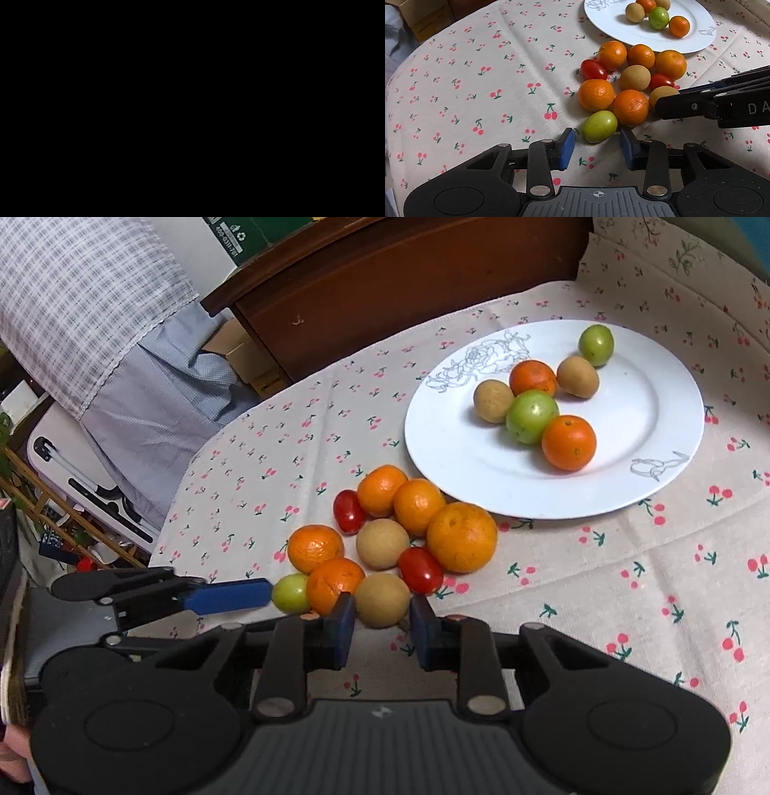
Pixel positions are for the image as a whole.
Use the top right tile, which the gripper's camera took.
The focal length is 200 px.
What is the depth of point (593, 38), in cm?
25.3
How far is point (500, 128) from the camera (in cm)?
17.1
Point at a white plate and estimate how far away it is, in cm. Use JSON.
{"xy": [700, 38], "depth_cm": 24.5}
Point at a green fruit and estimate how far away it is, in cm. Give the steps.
Position in the image: (599, 126)
Endpoints: (583, 137), (614, 116)
Size in pixels = √((614 - 583)² + (137 - 116)²) = 37 px
True size ≈ 3.1 cm
Distance from the camera = focal length · true size / size in pixels = 200 · 3.1 / 37 = 16.8 cm
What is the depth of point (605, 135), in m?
0.159
